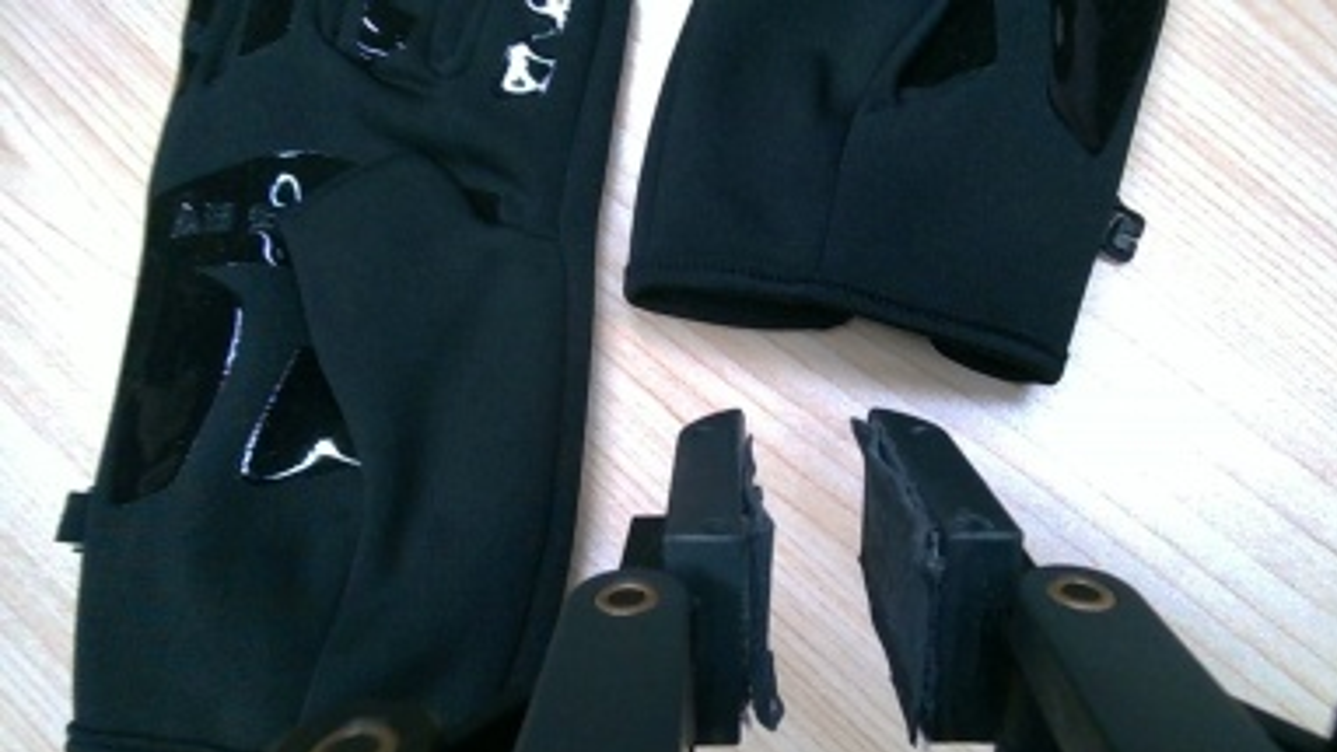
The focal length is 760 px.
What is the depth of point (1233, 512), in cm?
15.6
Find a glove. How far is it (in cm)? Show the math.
Location: (883, 159)
Opposite edges: (652, 143), (1115, 193)
Size in the image = sqrt((1115 - 652)^2 + (193 - 143)^2) = 466 px
True size ≈ 9.4 cm
Distance from the camera = focal length * true size / size in the image = 760 * 9.4 / 466 = 15.3 cm
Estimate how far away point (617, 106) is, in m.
0.173
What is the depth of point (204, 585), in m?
0.143
